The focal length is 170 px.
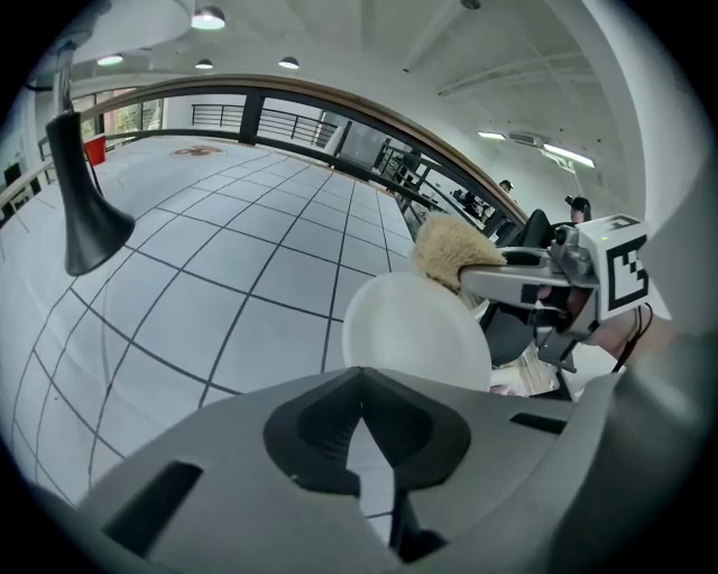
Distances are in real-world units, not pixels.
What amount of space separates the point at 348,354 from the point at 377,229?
215mm

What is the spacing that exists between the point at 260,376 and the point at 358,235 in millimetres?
203

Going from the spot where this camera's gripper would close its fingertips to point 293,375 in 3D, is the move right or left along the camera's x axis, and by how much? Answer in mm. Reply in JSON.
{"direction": "left", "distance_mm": 48}

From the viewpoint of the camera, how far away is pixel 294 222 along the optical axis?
198mm

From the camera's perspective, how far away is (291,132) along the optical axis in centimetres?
409.8

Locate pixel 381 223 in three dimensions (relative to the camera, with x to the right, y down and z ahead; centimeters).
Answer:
(4.4, -11.1, 30.0)

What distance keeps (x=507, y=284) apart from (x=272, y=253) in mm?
216

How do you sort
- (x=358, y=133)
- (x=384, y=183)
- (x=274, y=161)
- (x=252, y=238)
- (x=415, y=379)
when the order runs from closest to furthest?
(x=415, y=379), (x=252, y=238), (x=274, y=161), (x=384, y=183), (x=358, y=133)

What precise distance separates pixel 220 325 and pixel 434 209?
2.564 ft

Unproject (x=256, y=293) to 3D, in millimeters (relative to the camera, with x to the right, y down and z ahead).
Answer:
(-79, 8, 120)

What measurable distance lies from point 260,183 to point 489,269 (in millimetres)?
341

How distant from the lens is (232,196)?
0.186 metres

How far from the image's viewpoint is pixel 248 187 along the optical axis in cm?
21.4

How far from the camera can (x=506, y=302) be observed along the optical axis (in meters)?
0.122

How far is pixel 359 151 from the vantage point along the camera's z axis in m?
4.662

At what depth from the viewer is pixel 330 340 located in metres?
0.121

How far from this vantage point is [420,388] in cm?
7.2

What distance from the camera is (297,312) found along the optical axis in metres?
0.125

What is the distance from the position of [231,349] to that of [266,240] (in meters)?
0.113

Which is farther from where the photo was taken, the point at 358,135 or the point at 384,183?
the point at 358,135

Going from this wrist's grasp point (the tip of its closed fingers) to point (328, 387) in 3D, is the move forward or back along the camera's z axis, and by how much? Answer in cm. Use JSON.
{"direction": "back", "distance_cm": 3.3}

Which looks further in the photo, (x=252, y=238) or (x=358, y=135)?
(x=358, y=135)

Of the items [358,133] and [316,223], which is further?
[358,133]

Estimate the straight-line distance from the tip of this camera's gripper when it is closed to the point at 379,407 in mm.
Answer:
32

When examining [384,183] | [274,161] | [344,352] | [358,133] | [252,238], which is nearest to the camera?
[344,352]

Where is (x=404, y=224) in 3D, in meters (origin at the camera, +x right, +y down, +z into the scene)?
(0.100, -0.127, 0.346)

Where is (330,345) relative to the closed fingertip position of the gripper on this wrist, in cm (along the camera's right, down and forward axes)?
(-2.8, -0.8, 0.7)
